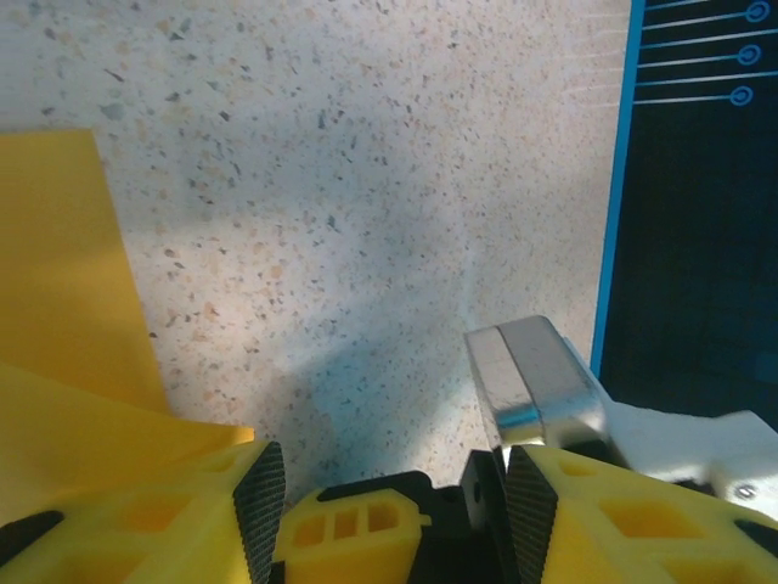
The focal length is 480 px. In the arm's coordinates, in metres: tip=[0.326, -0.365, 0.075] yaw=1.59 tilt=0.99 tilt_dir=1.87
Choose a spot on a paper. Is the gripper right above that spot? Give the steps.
Paper: at (61, 292)
Where the gripper would land: (205, 386)
Gap right in the picture ≈ -0.030 m
Gap up in the picture ≈ 0.033 m
Picture right, in the arm's axes = (cos(yaw), sin(yaw)) = (cos(1.59), sin(1.59)) = (-0.019, 1.000)
Picture up, in the arm's axes = (-sin(yaw), cos(yaw)) = (-1.000, -0.019)
Move = gap right × picture right + gap up × picture up = -0.030 × (-0.019, 1.000) + 0.033 × (-1.000, -0.019) = (-0.032, -0.031) m
New position = tip + move = (0.326, -0.365) + (-0.032, -0.031) = (0.294, -0.396) m
Distance to move = √((-0.032)² + (-0.031)²) = 0.045 m
Lined up (within 0.02 m)? 0.045 ≥ 0.02, so no
